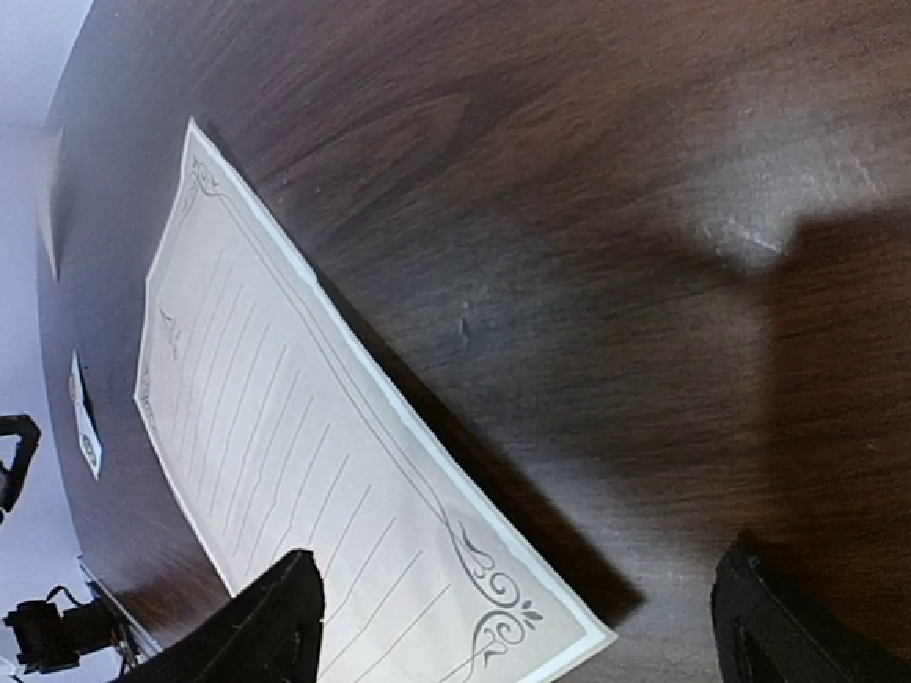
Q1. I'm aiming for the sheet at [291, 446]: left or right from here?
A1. left

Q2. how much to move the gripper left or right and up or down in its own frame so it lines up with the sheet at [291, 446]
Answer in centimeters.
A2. 7.8 to the left and 2.8 down

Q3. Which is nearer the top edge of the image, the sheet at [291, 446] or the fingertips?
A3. the sheet at [291, 446]

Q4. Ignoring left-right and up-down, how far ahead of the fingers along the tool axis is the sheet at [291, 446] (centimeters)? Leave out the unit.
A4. 7.4

